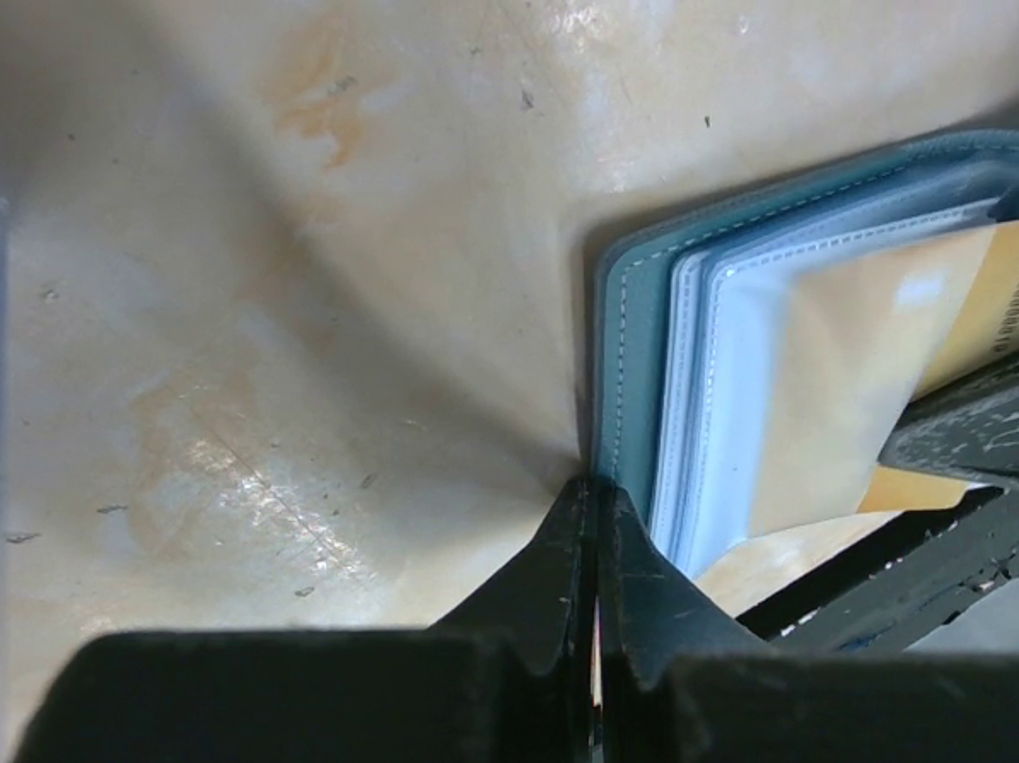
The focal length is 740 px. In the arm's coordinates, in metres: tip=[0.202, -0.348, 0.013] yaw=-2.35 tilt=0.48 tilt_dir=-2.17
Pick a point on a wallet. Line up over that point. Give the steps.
Wallet: at (716, 280)
Going straight down, the gripper lands at: (586, 493)
Error right in the picture ~ 0.017 m
Error up in the picture ~ 0.052 m
Picture right, in the arm's axes = (cos(yaw), sin(yaw)) = (cos(-2.35), sin(-2.35)) = (-0.703, -0.711)
Picture up, in the arm's axes = (-sin(yaw), cos(yaw)) = (0.711, -0.703)
Move = error right * picture right + error up * picture up = 0.017 * (-0.703, -0.711) + 0.052 * (0.711, -0.703) = (0.025, -0.049) m
Goal = tip + move = (0.202, -0.348) + (0.025, -0.049) = (0.227, -0.397) m
Length of the move = sqrt(0.025**2 + (-0.049)**2) = 0.055 m
Lined up already (within 0.02 m)? 0.055 >= 0.02, so no
